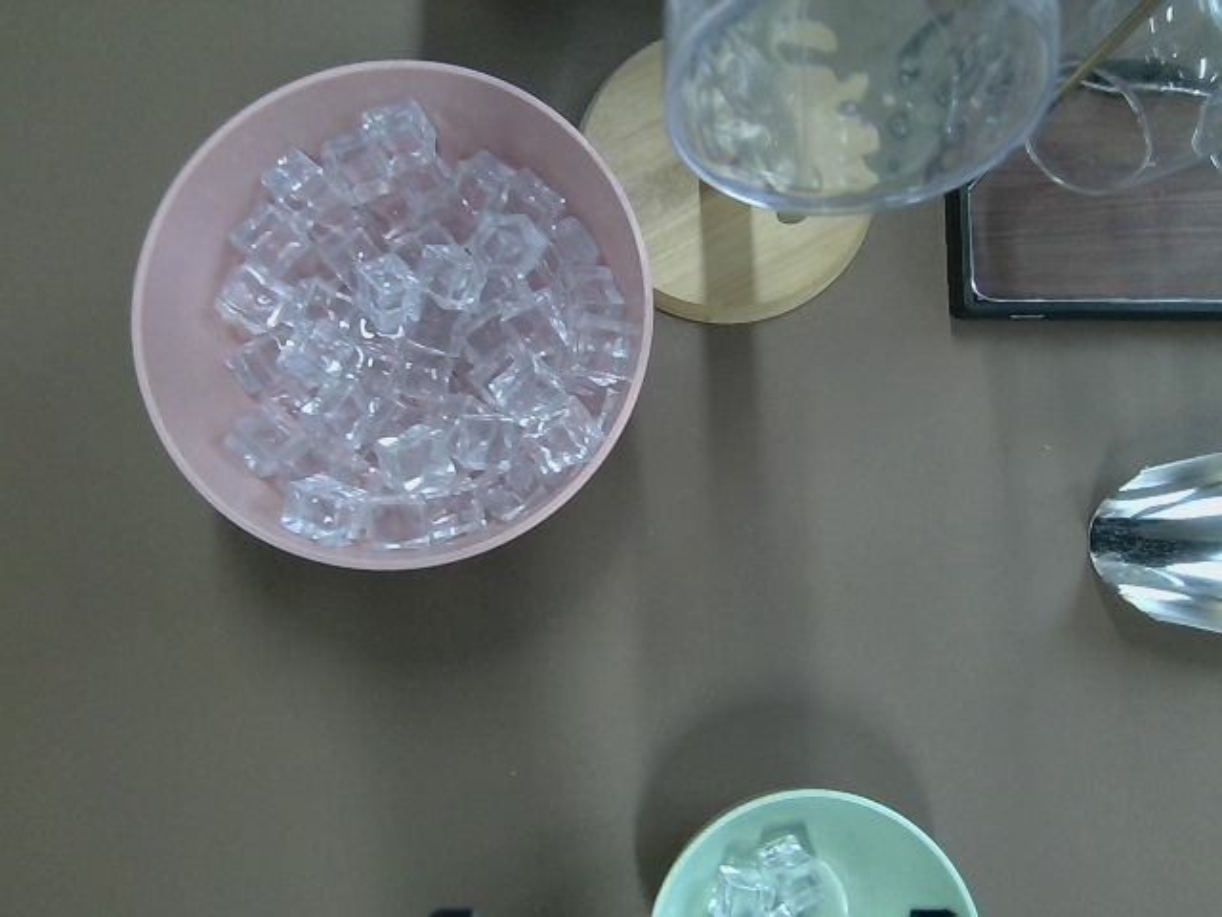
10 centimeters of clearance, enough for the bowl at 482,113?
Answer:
No.
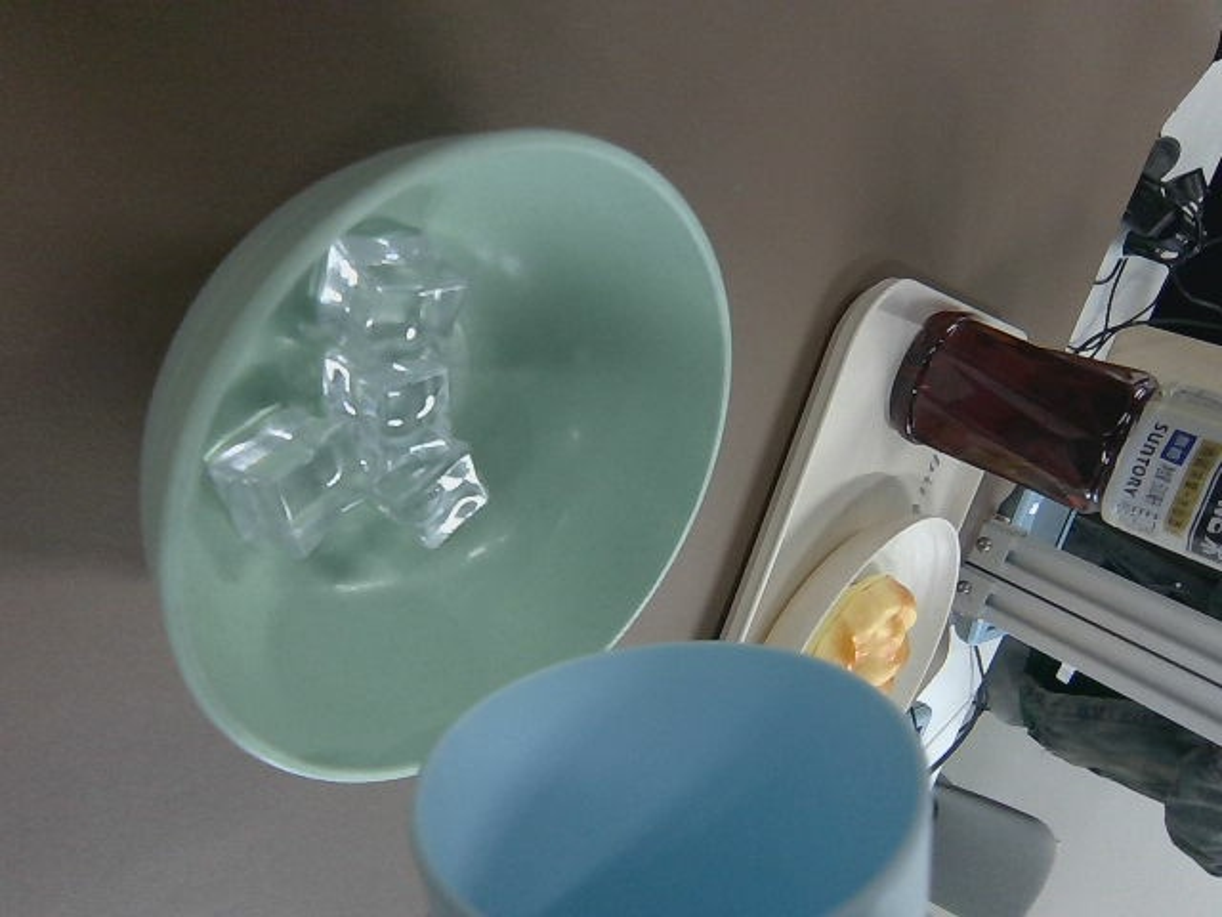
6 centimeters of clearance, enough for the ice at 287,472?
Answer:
Yes.
